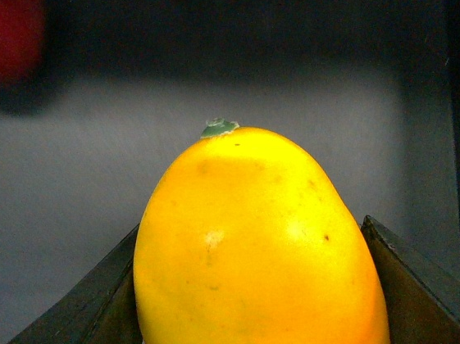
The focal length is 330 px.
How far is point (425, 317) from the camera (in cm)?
7.0
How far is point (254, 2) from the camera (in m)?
0.21
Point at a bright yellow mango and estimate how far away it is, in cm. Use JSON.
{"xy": [254, 245], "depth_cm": 6.6}
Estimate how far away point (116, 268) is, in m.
0.07
